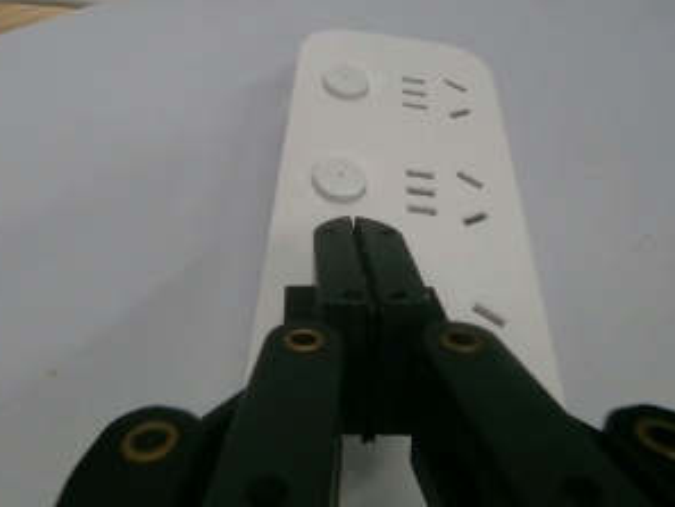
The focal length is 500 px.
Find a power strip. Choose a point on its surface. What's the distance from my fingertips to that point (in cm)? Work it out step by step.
Where the fingertips would meet: at (344, 267), depth ≈ 11.4 cm
Power strip: at (396, 148), depth ≈ 14.1 cm
Forward = object depth - fingertip depth = 14.1 - 11.4 = 2.7 cm
Right of the fingertips ≈ 1.7 cm
Down from the fingertips ≈ -3.2 cm
Distance = sqrt(forward^2 + right^2 + down^2) = sqrt(2.7^2 + 1.7^2 + (-3.2)^2) = 4.5 cm
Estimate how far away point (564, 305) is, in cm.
15.2
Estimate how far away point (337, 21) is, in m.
0.23
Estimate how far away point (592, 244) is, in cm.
16.7
